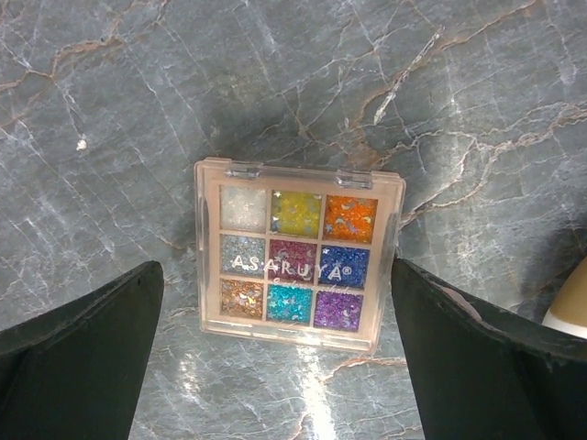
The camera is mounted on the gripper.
pixel [161, 115] depth from viewpoint ... 14 cm
pixel [349, 172] range from camera ... 14 cm
depth to pixel [135, 232] ... 16 cm
pixel [159, 372] distance from viewpoint ... 19 cm
camera-to-pixel [366, 375] distance ... 17 cm
nearer item, pixel [192, 82] vs pixel [114, 387] ... Pixel [114, 387]
